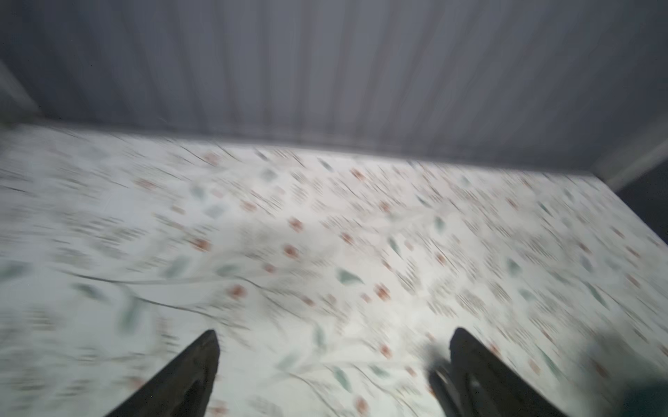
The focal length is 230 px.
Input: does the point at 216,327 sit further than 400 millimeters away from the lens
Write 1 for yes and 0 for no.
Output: 0
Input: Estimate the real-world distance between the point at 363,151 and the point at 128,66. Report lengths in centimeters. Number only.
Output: 39.0
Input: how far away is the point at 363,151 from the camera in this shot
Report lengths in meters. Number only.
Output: 0.474
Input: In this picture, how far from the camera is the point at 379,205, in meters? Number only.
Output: 0.377
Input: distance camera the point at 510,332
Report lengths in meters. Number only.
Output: 0.294
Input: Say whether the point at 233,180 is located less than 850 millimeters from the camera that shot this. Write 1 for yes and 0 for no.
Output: 1
